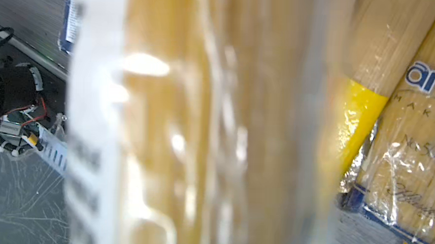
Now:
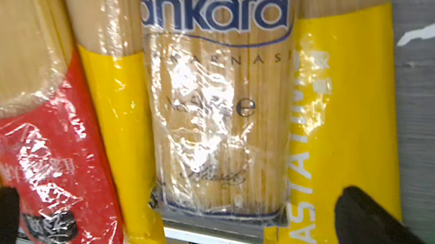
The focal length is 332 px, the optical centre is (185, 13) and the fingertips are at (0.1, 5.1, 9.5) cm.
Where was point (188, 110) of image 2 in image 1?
[418, 150]
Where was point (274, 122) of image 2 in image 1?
out of view
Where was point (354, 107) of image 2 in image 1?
out of view
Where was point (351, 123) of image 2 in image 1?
out of view
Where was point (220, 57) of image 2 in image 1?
out of view
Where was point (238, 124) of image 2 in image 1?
out of view
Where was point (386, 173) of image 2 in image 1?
out of view
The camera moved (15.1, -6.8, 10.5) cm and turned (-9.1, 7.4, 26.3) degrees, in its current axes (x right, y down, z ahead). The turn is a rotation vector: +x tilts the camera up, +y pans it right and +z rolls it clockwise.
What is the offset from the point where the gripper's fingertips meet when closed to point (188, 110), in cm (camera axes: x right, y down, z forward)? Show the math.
Match in image 1: (418, 150)
Lens distortion: small
With the camera's turn undone = (418, 150) rotated by (9.1, -7.4, -26.3) degrees = (376, -9)
Parallax in x = 376 - 188 = 188 px
Pixels from centre = 376 - 185 = 191 px
Depth = (focal length * move right - pixels from centre * move ahead) / parallax = (332 * 15.1 - 191 * 10.5) / 188 = (5013.2 - 2005.5) / 188 = 3007.7 / 188 = 16.0 cm
Right of the camera: about 0.1 cm
Down from the camera: about 4.4 cm
From the fingertips = (right, down, depth) - fingertips = (0.1, 4.4, 16.0) - (0.1, 5.1, 9.5) = (0.0, -0.7, 6.5) cm
Between the fingers? no
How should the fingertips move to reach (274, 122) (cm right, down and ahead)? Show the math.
Match in image 1: out of view, so can't triangulate
Depth by eye: about 16.2 cm
Right of the camera: about 4.4 cm
Down from the camera: about 5.0 cm
From the fingertips = (right, down, depth) - fingertips = (4.4, 5.0, 16.2) - (0.1, 5.1, 9.5) = (4.3, -0.1, 6.7) cm
Between the fingers? no
